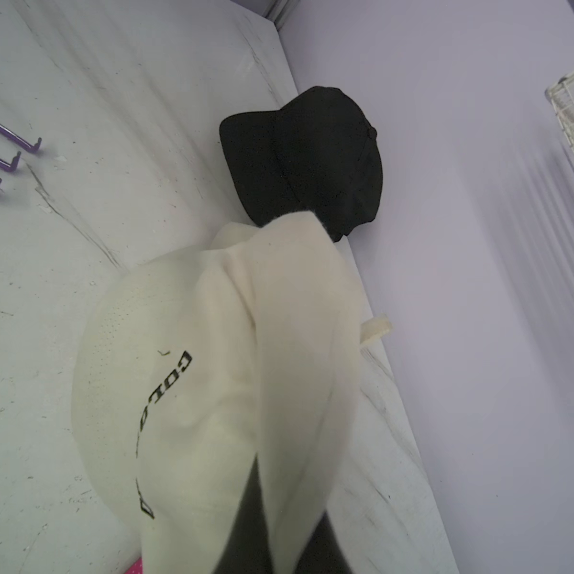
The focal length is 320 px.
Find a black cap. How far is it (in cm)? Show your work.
Position in the image: (301, 152)
Opposite edges: (238, 194), (376, 145)
Span in pixels = sqrt((376 - 238)^2 + (194 - 145)^2) = 146 px
True span: about 20.5 cm
Depth = focal length * true span / span in pixels = 320 * 20.5 / 146 = 44.9 cm
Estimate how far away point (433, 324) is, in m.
0.507
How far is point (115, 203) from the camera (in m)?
0.342
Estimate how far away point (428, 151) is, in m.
0.489
